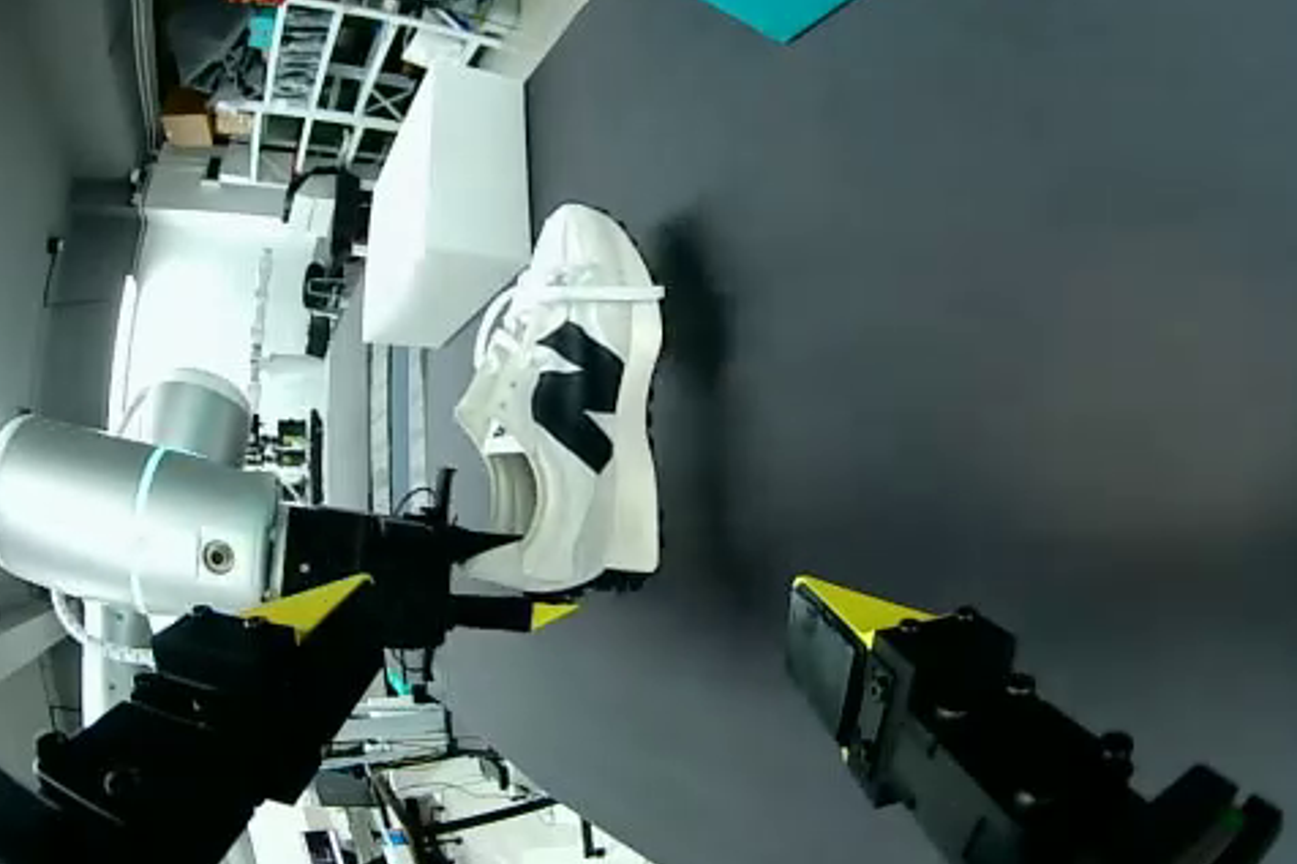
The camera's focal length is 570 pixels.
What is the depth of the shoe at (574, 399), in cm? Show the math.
True span ≈ 12.6 cm
Endpoints: (464, 397), (647, 401)
Apparent span = √((647 − 464)² + (401 − 397)²) = 183 px
Depth = focal length × true span / apparent span = 570 × 12.6 / 183 = 39.2 cm
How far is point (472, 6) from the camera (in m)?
2.94
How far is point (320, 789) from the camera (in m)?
1.69
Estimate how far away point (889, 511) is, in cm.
28.8
